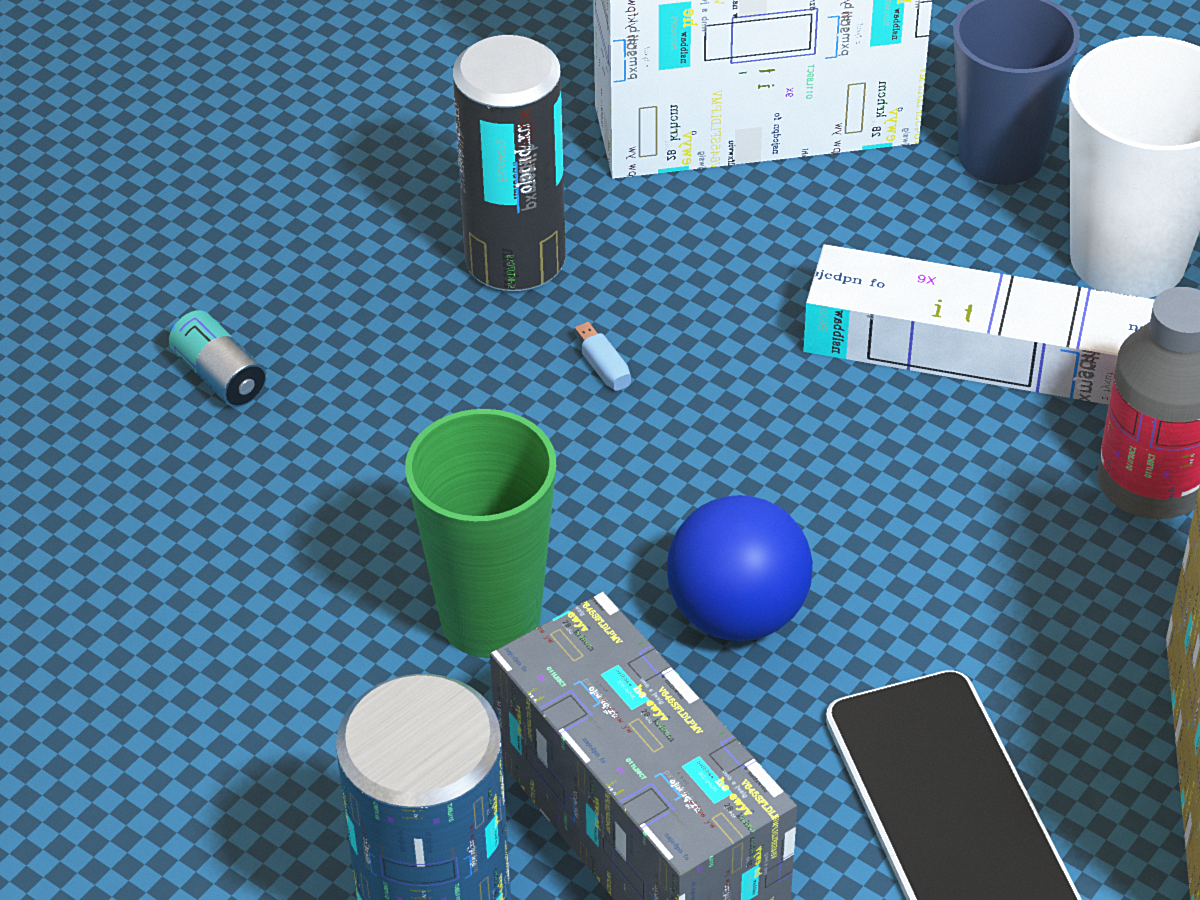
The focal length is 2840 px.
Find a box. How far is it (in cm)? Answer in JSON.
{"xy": [969, 323], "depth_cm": 140.6}
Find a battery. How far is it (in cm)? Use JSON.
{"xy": [217, 358], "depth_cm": 141.3}
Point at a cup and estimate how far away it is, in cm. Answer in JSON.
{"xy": [1010, 84], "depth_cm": 146.5}
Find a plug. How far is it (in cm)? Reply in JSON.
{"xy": [603, 357], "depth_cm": 142.7}
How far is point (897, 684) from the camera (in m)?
1.292
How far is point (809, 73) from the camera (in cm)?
150.1
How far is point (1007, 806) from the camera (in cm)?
124.6
